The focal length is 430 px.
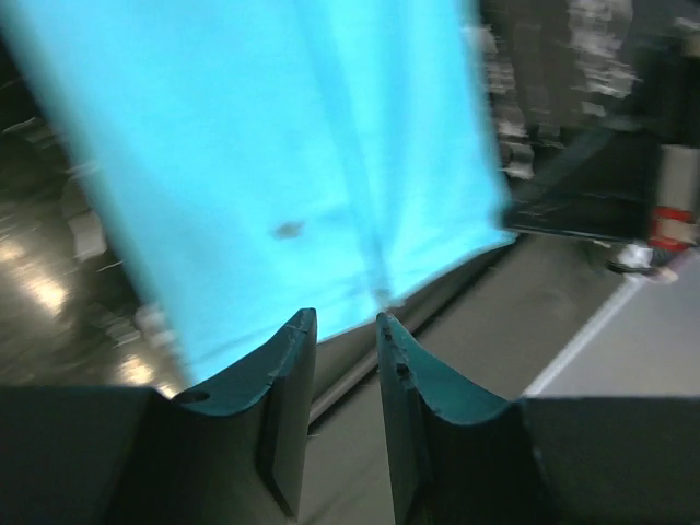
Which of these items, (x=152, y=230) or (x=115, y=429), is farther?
(x=152, y=230)

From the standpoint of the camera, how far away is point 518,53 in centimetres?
27.4

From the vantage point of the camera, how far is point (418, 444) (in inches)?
2.47

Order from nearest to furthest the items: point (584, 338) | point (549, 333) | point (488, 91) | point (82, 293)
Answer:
point (82, 293)
point (488, 91)
point (549, 333)
point (584, 338)

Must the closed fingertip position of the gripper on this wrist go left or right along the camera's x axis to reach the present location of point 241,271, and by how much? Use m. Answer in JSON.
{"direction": "left", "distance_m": 0.054}

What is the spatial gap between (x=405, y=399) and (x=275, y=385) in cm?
2.5

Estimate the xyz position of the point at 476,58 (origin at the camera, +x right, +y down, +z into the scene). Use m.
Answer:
(0.076, -0.127, 0.258)

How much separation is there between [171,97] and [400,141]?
12.2cm

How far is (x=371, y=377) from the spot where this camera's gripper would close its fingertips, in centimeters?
14.2

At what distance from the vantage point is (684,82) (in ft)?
0.635

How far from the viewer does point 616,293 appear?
38.1cm

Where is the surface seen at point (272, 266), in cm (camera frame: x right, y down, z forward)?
(-4.1, 0.0, 22.4)

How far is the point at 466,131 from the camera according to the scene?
263 mm

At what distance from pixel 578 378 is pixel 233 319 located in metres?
0.323

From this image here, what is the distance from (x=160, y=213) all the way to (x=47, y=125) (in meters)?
0.054

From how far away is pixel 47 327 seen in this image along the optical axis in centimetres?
18.7

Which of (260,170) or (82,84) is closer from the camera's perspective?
(82,84)

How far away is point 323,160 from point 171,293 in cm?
10.2

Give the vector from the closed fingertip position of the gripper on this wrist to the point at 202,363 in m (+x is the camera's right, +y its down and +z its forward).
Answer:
(-0.074, 0.030, 0.067)

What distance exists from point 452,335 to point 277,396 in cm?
24.2

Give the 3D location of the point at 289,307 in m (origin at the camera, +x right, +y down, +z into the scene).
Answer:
(-0.034, 0.022, 0.232)

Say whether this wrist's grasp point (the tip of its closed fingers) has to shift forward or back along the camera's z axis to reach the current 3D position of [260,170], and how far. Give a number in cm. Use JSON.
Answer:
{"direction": "forward", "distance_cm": 6.2}

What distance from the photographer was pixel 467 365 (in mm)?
313

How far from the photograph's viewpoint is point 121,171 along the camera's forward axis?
0.185m

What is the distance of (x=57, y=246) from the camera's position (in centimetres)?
18.2

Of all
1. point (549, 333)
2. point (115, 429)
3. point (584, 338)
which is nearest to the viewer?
point (115, 429)

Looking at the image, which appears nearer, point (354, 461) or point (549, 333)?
point (354, 461)
